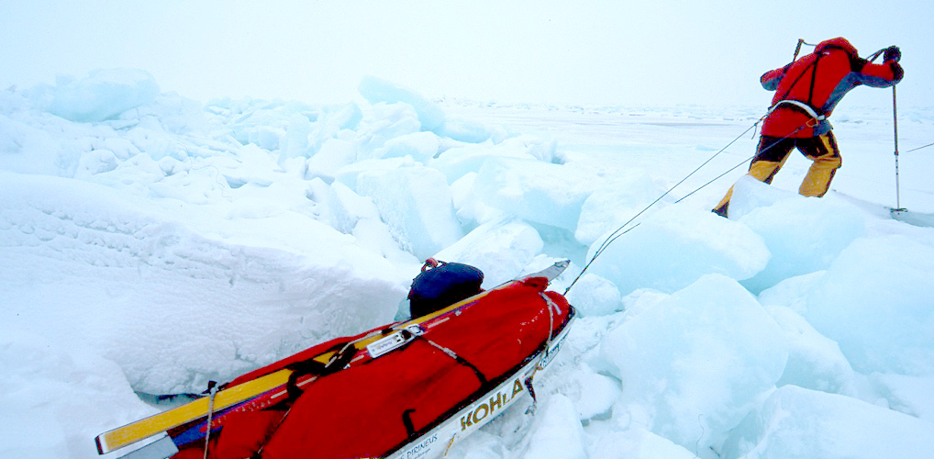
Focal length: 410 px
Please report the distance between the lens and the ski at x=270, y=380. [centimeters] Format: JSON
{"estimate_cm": 159}
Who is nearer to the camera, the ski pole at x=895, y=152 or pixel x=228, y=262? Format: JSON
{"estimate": "pixel x=228, y=262"}
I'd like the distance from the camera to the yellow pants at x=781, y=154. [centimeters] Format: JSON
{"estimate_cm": 295}
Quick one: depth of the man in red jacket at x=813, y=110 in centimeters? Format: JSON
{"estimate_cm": 270}
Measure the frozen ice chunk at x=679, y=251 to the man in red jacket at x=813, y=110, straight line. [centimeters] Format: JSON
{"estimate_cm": 147}
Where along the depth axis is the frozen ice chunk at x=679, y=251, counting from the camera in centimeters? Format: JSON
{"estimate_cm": 229}
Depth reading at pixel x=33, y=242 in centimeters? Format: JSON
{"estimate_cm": 174}
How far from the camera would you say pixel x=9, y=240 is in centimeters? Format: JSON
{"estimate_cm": 171}
